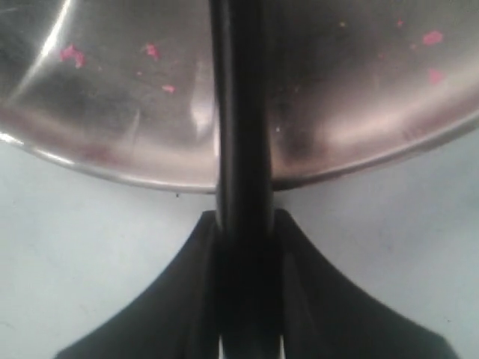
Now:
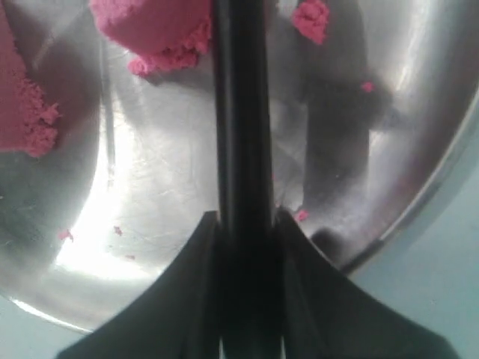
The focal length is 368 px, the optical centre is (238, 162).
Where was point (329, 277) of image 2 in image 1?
on the gripper
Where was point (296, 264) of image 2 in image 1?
on the gripper
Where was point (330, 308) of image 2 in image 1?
on the gripper
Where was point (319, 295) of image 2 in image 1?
on the gripper
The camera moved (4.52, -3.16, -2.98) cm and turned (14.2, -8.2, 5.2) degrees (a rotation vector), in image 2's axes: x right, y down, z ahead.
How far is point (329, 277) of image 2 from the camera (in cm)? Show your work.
Same point in image 1: it moves with the camera, so can't triangulate
Estimated depth ≈ 8.0 cm
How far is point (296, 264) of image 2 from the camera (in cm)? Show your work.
Same point in image 1: it moves with the camera, so can't triangulate
Estimated depth ≈ 8.6 cm
